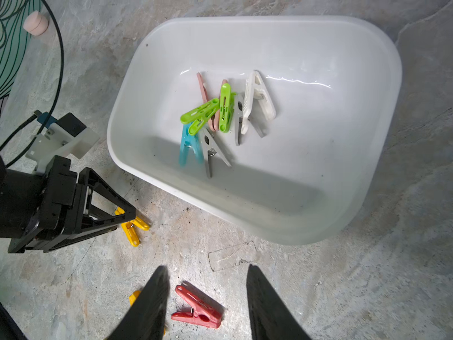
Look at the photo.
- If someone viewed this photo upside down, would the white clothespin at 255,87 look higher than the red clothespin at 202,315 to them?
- No.
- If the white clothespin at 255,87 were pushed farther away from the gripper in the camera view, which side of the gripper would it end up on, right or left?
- Right.
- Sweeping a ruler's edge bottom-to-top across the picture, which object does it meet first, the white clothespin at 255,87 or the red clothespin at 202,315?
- The red clothespin.
